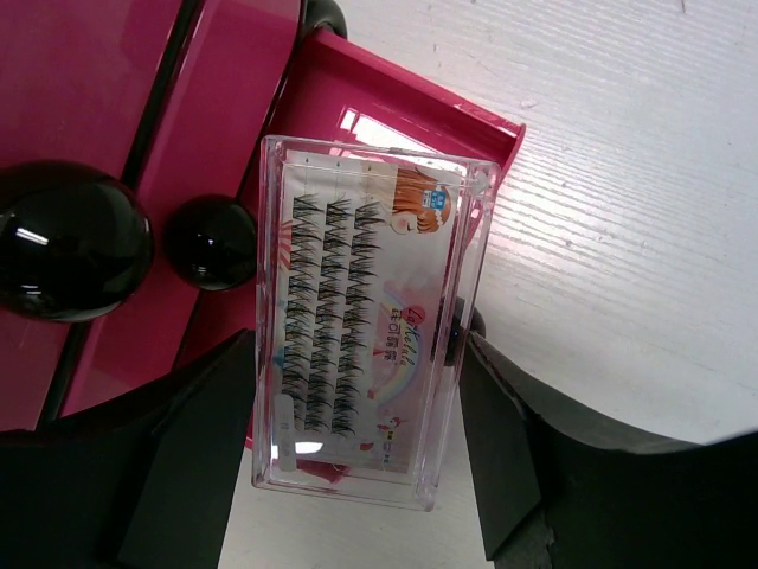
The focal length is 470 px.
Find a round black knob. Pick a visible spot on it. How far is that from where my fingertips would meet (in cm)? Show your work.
Where the fingertips would meet: pixel (359, 343), depth ≈ 14.9 cm
Round black knob: pixel (75, 230), depth ≈ 8.0 cm
Ahead = object depth − fingertip depth = 8.0 − 14.9 = -6.9 cm
Right of the fingertips ≈ -4.6 cm
Down from the fingertips ≈ -2.7 cm
Distance = √(ahead² + right² + down²) = √((-6.9)² + (-4.6)² + (-2.7)²) = 8.7 cm
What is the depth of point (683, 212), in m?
0.207
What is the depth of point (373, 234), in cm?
13.0
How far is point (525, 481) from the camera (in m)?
0.082
